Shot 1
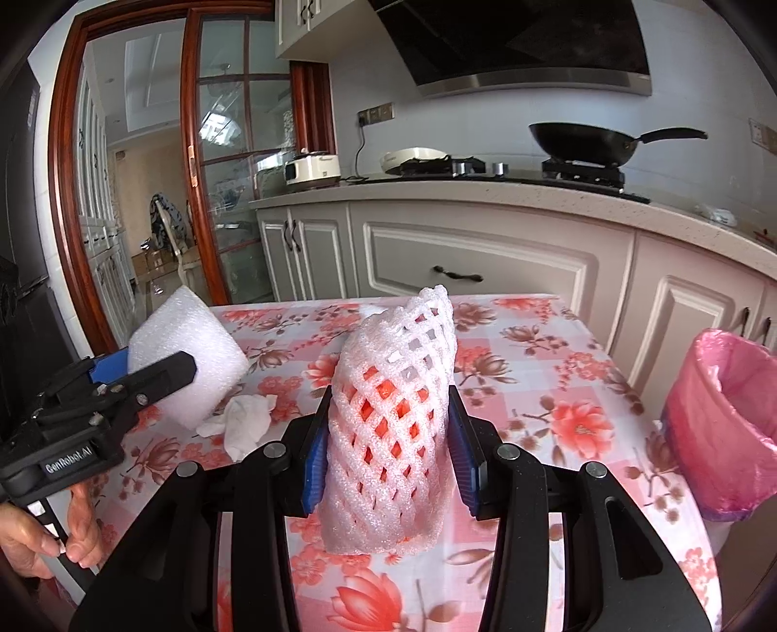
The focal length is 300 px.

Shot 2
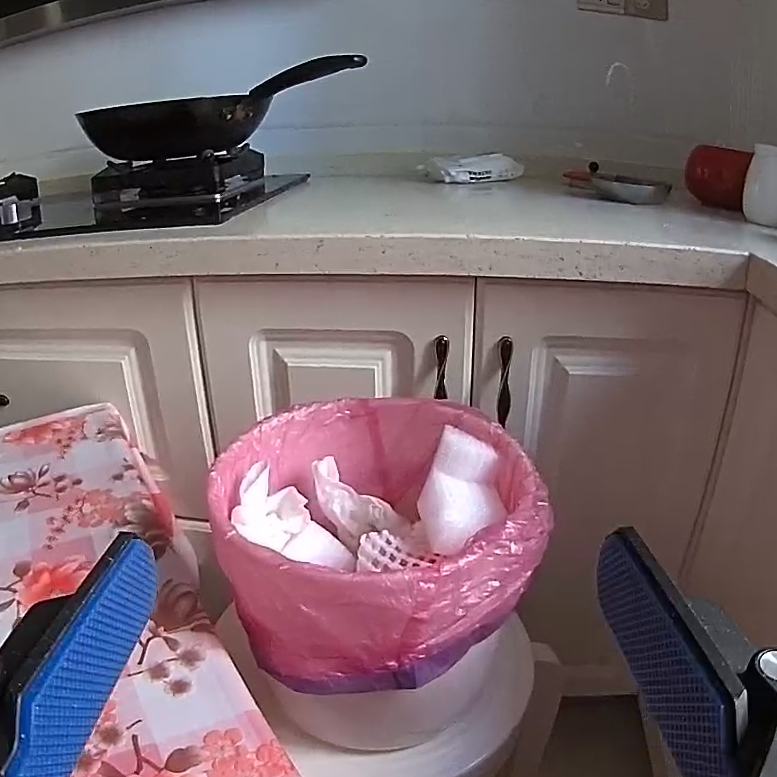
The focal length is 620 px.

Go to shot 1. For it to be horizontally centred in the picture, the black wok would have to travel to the left.
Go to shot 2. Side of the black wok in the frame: left.
